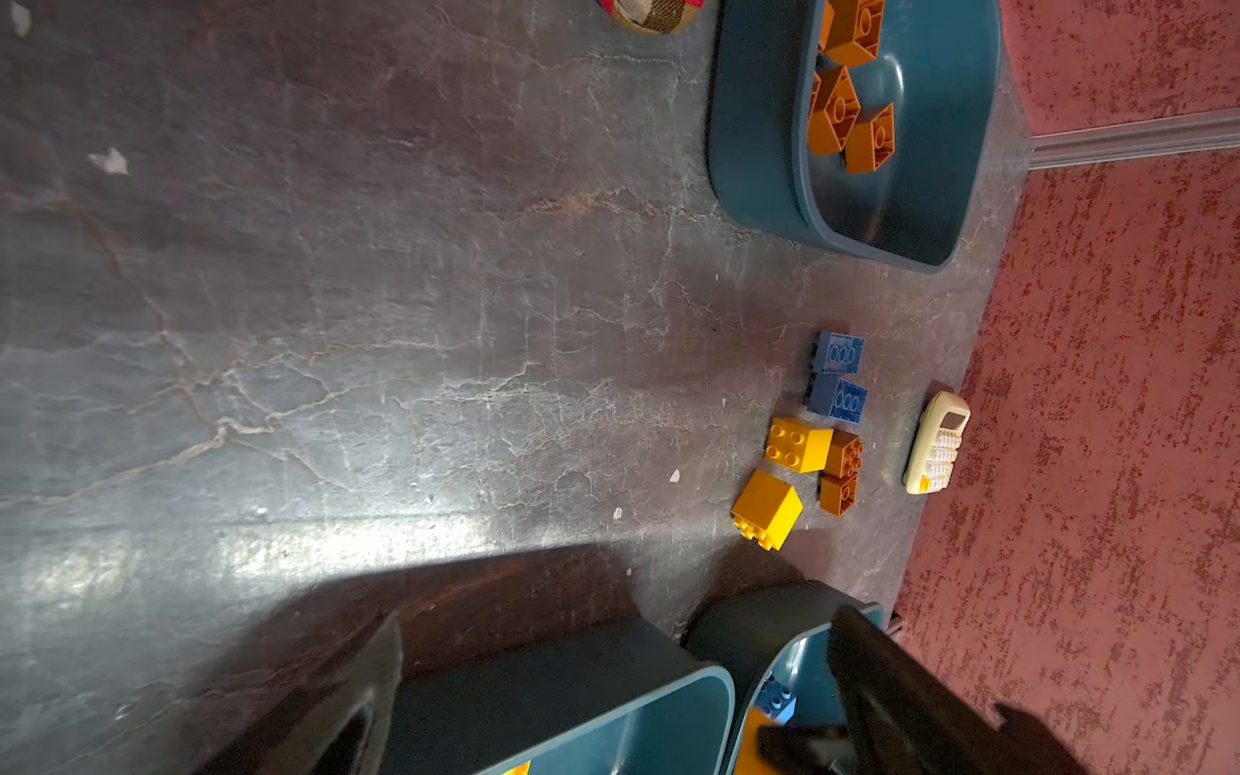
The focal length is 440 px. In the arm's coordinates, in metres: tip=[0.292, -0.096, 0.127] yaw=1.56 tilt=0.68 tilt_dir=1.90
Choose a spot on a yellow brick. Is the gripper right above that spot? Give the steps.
Yellow brick: pixel (768, 507)
Where the gripper would land: (439, 454)
Error right in the picture ≈ 0.220 m
Error up in the picture ≈ -0.088 m
Picture right, in the arm's axes = (cos(yaw), sin(yaw)) = (cos(1.56), sin(1.56)) = (0.011, 1.000)
Picture up, in the arm's axes = (-sin(yaw), cos(yaw)) = (-1.000, 0.011)
Move = error right × picture right + error up × picture up = 0.220 × (0.011, 1.000) + (-0.088) × (-1.000, 0.011) = (0.090, 0.219) m
New position = tip + move = (0.292, -0.096) + (0.090, 0.219) = (0.382, 0.123) m
Distance to move = √(0.090² + 0.219²) = 0.237 m
Lined up (within 0.02 m)? 0.237 ≥ 0.02, so no
